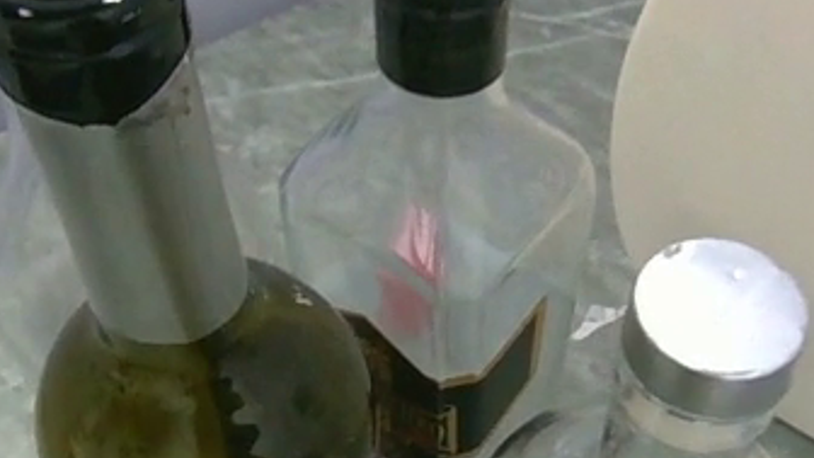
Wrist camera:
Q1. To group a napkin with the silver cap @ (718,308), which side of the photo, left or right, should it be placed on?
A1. right

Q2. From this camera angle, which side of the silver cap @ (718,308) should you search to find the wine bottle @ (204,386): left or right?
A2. left

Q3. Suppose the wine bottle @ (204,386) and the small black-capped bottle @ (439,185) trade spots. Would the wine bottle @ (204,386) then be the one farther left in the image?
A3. no

